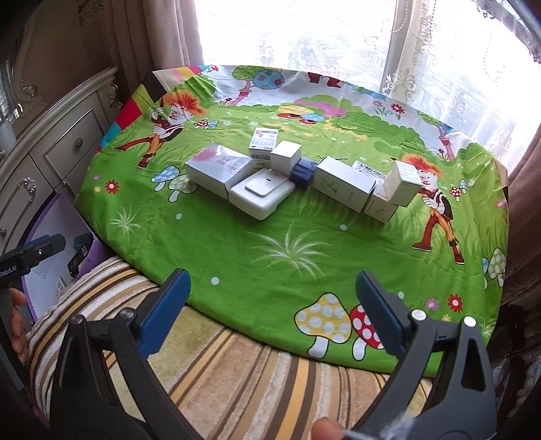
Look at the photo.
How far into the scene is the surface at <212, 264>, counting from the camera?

23.8 centimetres

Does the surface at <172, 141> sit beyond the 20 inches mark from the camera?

No

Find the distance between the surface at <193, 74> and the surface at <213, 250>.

53.5 centimetres

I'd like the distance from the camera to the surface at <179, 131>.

42.9 centimetres

